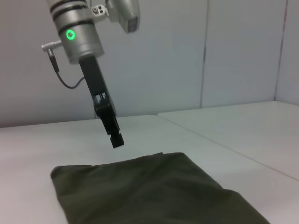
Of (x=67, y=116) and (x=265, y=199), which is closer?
(x=265, y=199)

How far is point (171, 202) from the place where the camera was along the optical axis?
411 mm

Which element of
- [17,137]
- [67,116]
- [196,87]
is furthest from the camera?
[196,87]

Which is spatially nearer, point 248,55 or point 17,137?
point 17,137

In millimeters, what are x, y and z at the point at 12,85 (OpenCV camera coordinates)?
(-356, -70, 731)

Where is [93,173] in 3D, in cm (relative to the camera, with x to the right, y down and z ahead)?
(-9.6, 10.0, 46.6)

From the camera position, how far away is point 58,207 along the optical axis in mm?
392

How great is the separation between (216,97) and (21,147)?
68.4 centimetres

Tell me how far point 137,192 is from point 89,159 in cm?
15.8

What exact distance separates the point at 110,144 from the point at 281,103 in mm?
845

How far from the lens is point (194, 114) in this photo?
934 mm

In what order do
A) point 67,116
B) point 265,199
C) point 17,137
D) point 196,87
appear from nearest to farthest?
point 265,199 → point 17,137 → point 67,116 → point 196,87

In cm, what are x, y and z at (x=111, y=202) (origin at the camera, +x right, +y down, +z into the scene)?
(-5.7, 12.7, 40.0)

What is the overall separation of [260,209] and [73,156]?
13.94 inches

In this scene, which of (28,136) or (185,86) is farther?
(185,86)

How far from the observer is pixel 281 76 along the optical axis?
1167mm

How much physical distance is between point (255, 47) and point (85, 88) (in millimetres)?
651

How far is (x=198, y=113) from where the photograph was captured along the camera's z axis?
0.965m

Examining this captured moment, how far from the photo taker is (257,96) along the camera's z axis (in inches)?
44.75

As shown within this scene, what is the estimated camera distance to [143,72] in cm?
88.1

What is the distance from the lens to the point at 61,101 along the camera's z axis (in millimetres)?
796

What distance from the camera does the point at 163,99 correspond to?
0.939m

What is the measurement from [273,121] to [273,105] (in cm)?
27.1
